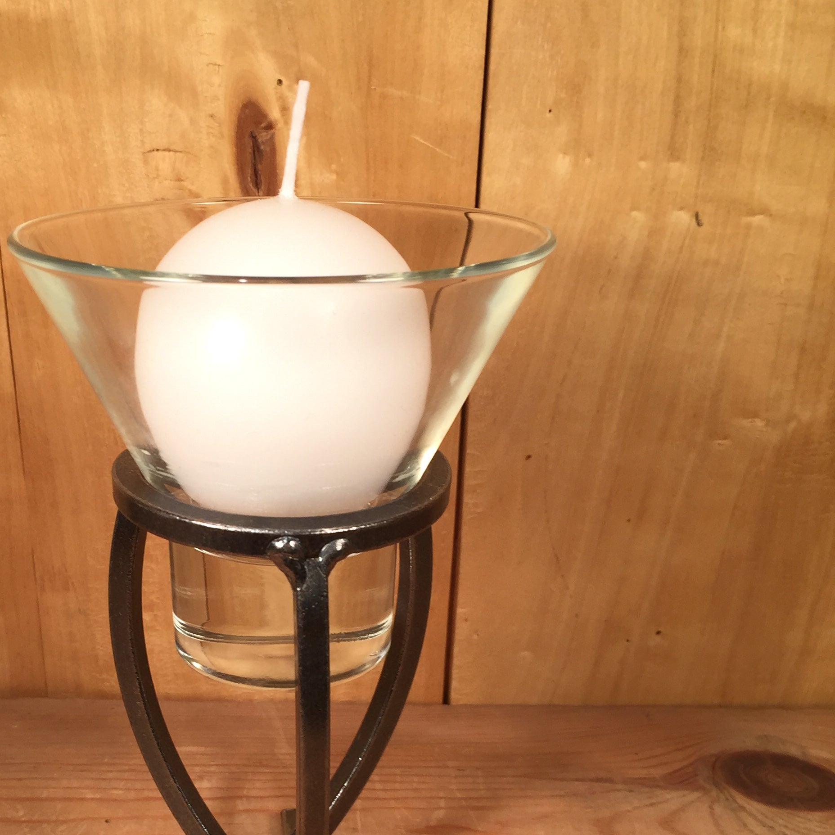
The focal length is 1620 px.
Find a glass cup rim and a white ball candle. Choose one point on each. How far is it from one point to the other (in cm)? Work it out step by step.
Glass cup rim: pixel (281, 279), depth ≈ 33.9 cm
White ball candle: pixel (284, 359), depth ≈ 35.6 cm
Difference in the image plane ≈ 1.5 cm
Depth difference = 35.6 - 33.9 = 1.7 cm
Distance = sqrt(difference in the image plane^2 + depth difference^2) = sqrt(1.5^2 + 1.7^2) = 2.3 cm
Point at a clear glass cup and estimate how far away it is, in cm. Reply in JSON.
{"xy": [282, 392], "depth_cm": 35.8}
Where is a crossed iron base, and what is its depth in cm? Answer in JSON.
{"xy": [314, 783], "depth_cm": 40.6}
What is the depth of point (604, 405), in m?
0.53
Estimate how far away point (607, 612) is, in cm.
56.2
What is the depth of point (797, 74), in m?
0.48
